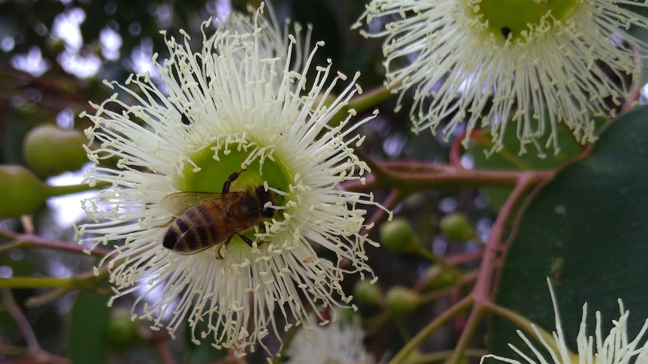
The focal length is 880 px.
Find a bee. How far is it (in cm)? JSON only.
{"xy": [214, 216], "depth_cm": 9.7}
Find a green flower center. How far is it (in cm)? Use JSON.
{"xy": [231, 163], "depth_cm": 10.6}
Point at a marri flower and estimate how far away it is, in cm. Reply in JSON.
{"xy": [254, 177], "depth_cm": 10.5}
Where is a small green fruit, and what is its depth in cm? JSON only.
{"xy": [54, 150], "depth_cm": 11.4}
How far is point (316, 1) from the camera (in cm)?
16.0
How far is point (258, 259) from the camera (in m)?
0.100
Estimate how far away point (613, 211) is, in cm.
9.8
